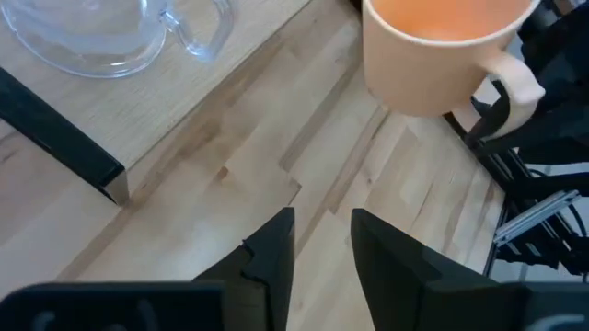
Relative to the gripper, how far over to the left or right is the mug at (433,55), in inches?
Answer:
right: 2.3 inches
How far past the fingertips, in the pointing direction, is the mug at (433,55), in inches?
Answer:
2.5 inches
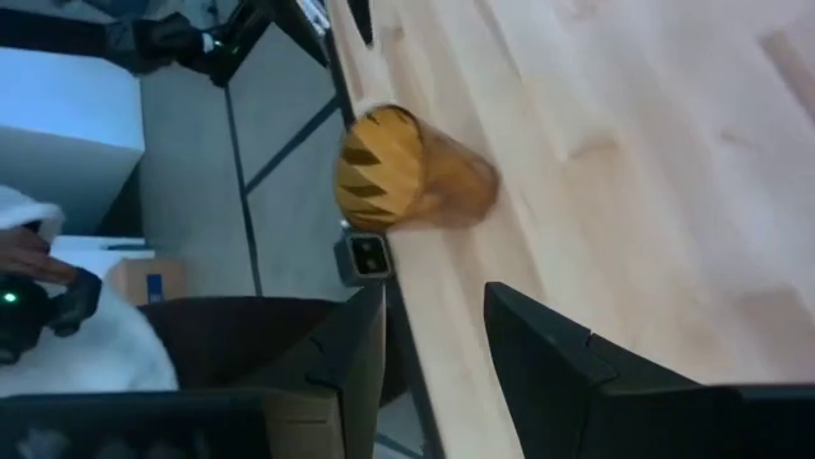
Relative to the gripper, how far over to the left or right is the cup at (401,172), in inches?
Answer:
left: 0.5 inches
How far past the fingertips, in the pointing direction, is the cup at (401,172), in inches?
Answer:
7.4 inches
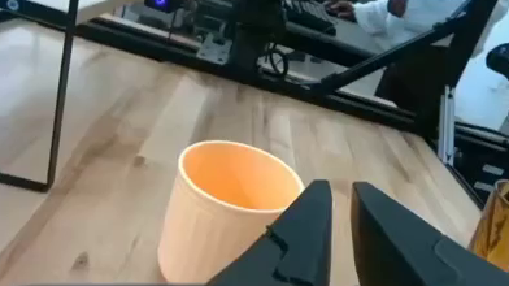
Relative to the gripper, how far over to the left or right is the orange mug, in inches?
Answer:
left: 2.2 inches
How far past the fingertips, in the pointing direction, is the orange mug, in inches?
Answer:
4.5 inches
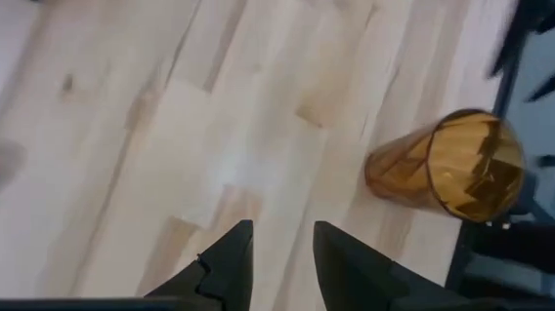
Relative to the gripper, how far over to the left or right is the cup at (448,166), in inches?
Answer:
right: 5.9 inches
How far past the fingertips, in the pointing direction, is the cup at (448,166), in inches?
Answer:
6.0 inches
